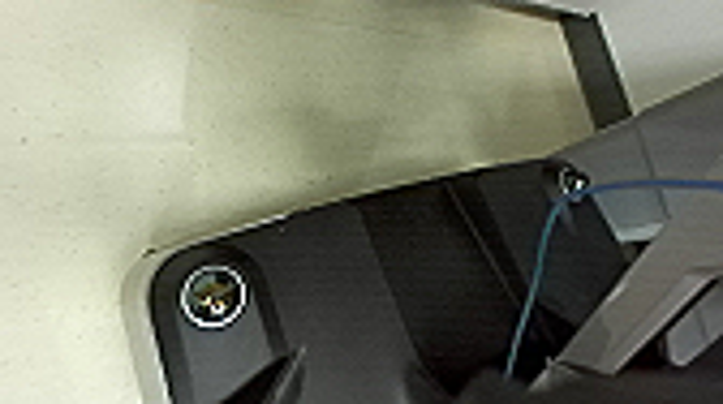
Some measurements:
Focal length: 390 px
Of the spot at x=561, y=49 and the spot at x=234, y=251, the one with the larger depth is the spot at x=561, y=49.
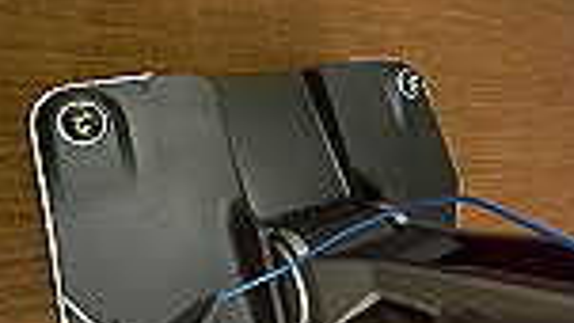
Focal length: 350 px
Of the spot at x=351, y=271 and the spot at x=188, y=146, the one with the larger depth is the spot at x=188, y=146.
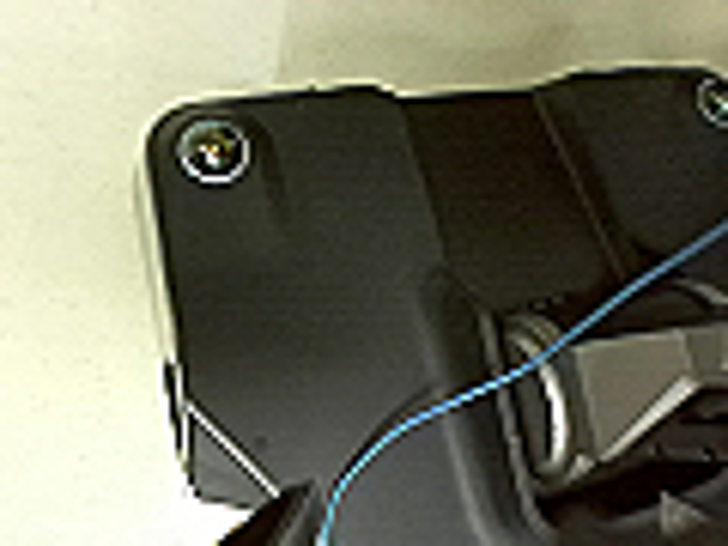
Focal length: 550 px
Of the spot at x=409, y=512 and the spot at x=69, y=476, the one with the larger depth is the spot at x=69, y=476.
